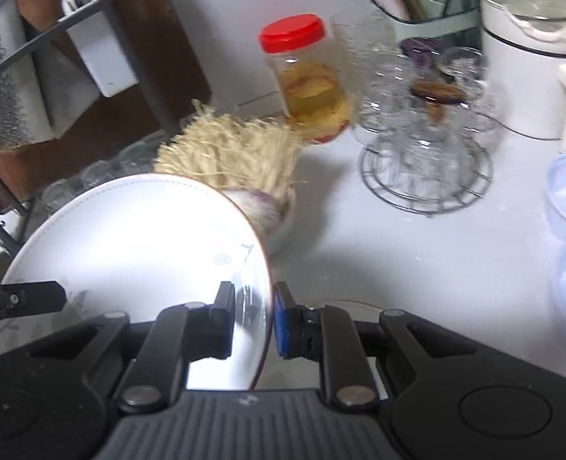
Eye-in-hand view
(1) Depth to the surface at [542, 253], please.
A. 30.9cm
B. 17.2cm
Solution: A
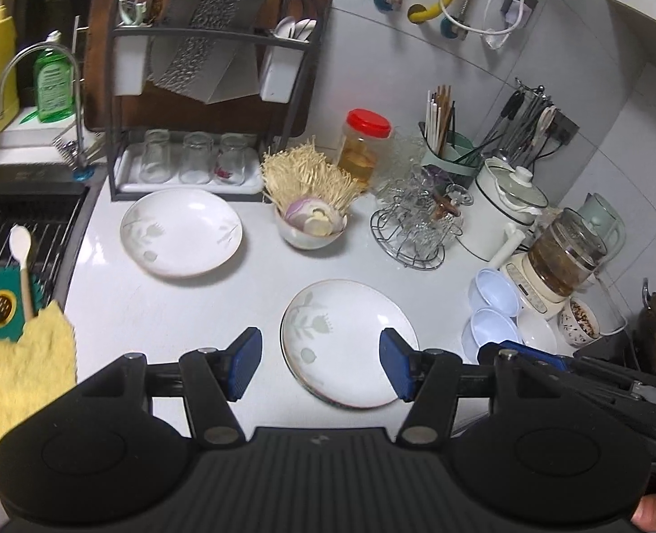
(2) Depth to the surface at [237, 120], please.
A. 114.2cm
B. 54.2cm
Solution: B
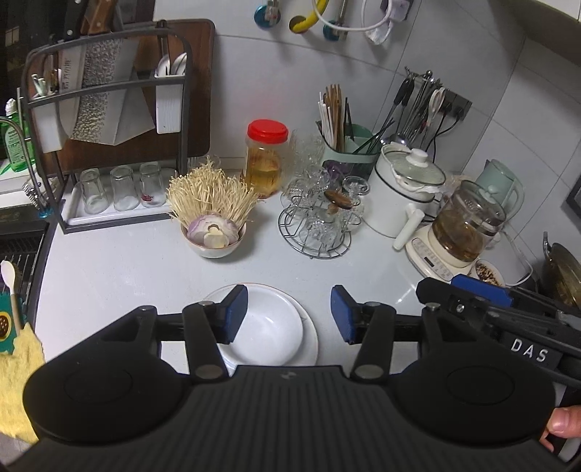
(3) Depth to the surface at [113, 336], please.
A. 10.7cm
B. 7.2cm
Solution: B
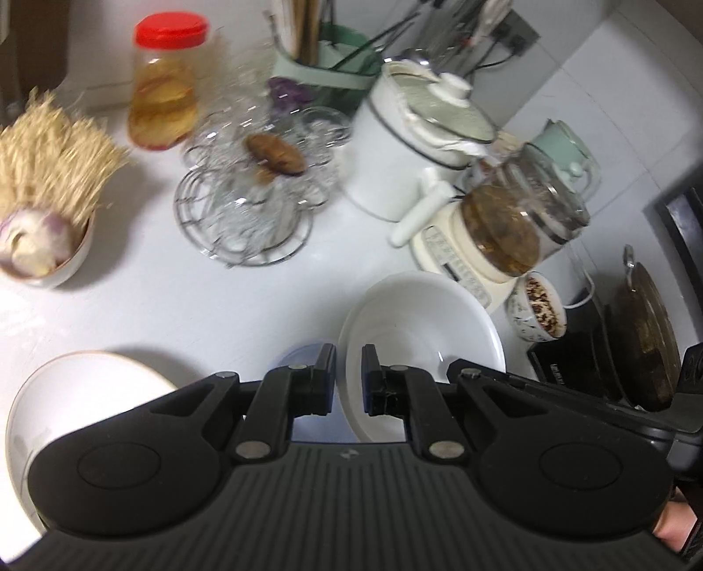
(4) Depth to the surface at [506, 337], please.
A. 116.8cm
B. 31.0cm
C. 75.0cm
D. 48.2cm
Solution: D
